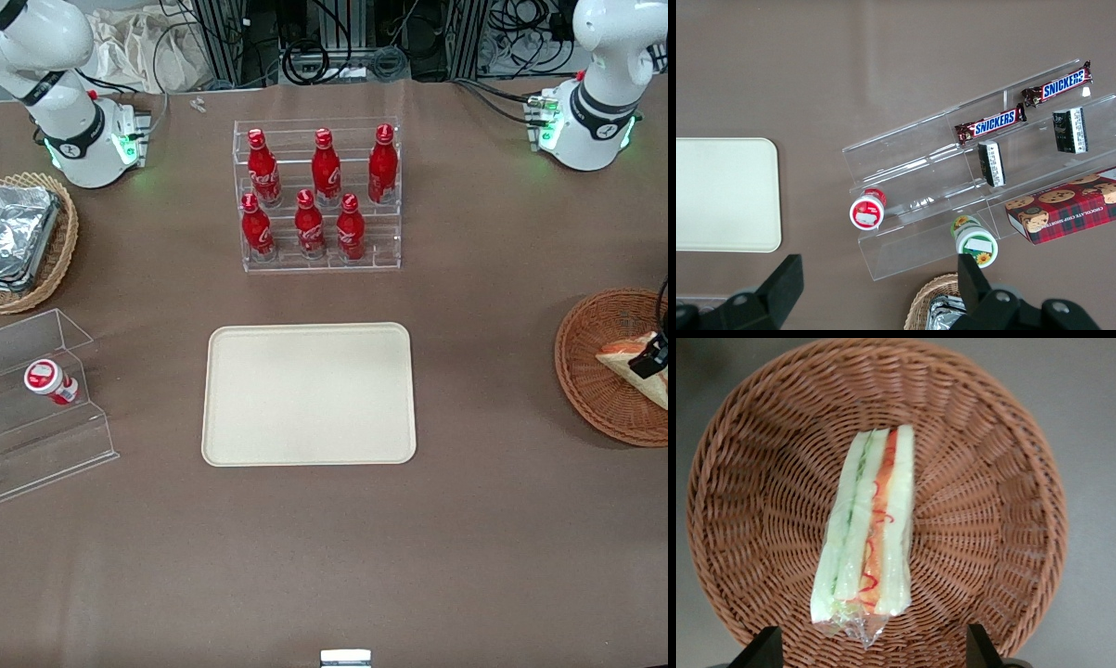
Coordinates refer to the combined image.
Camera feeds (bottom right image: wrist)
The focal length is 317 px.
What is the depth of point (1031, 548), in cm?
25.0
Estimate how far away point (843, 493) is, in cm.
21.4
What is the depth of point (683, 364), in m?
0.276
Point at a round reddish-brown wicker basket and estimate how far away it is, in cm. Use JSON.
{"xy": [997, 487], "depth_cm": 27.3}
